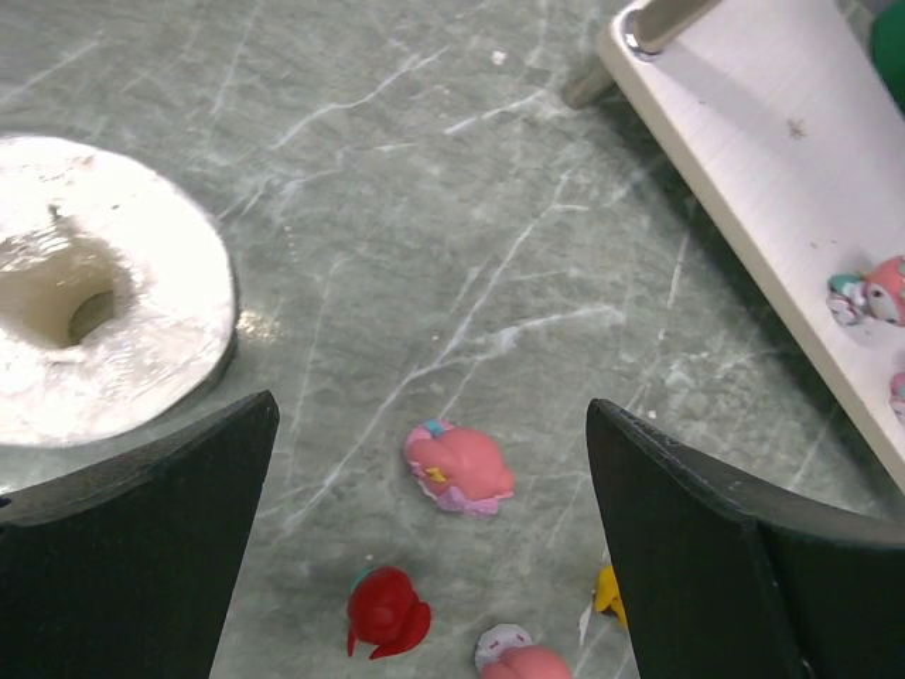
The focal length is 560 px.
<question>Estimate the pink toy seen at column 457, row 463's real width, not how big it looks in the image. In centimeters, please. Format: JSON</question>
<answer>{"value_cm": 4.1}</answer>
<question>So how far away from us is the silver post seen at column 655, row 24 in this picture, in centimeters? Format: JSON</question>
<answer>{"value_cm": 30.0}</answer>
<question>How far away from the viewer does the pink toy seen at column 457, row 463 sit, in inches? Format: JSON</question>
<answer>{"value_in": 10.4}</answer>
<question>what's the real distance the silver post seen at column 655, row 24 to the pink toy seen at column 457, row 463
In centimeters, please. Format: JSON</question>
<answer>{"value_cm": 25.9}</answer>
